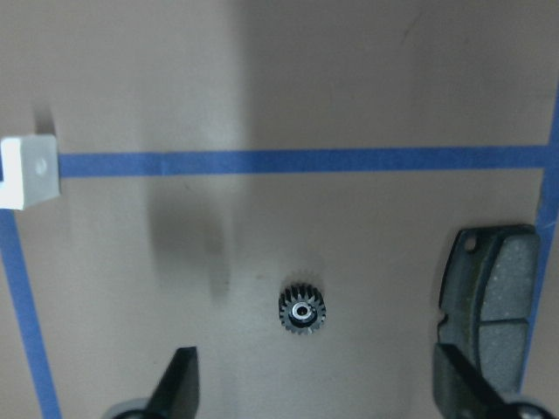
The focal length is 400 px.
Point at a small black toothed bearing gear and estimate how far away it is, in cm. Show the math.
Position in the image: (301, 303)
Endpoints: (279, 309), (325, 309)
Size in pixels = 325 − 279 = 46 px
Actual size ≈ 2.2 cm
Depth = focal length × actual size / size in pixels = 400 × 2.2 / 46 = 19.1 cm
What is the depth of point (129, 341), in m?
0.20
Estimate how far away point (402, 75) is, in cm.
17.0
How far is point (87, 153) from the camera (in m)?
0.17
